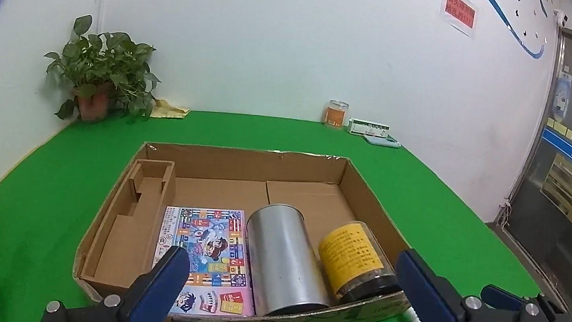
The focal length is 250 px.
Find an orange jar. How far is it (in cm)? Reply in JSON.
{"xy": [336, 114], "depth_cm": 95.5}
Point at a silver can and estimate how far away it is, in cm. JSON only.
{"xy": [284, 264], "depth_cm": 25.8}
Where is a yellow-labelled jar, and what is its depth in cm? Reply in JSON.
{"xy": [354, 260], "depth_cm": 27.1}
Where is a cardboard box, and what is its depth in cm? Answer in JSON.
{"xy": [226, 156], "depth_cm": 48.9}
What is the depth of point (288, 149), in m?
0.729
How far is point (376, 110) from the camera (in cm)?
104.2
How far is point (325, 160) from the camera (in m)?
0.528
